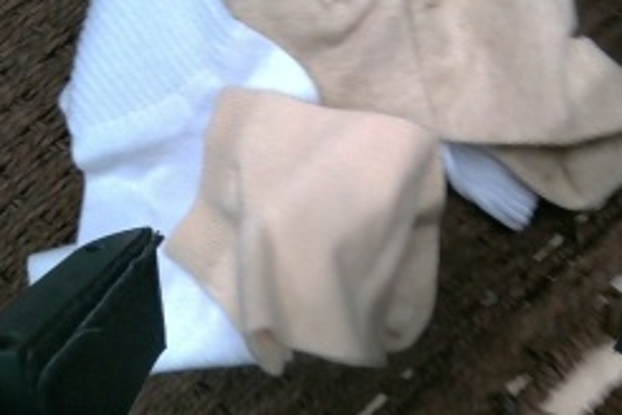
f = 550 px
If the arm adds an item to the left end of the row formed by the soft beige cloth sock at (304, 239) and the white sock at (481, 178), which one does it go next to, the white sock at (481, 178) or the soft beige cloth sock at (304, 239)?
the soft beige cloth sock
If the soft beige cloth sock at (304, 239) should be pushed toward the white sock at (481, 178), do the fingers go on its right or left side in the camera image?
left
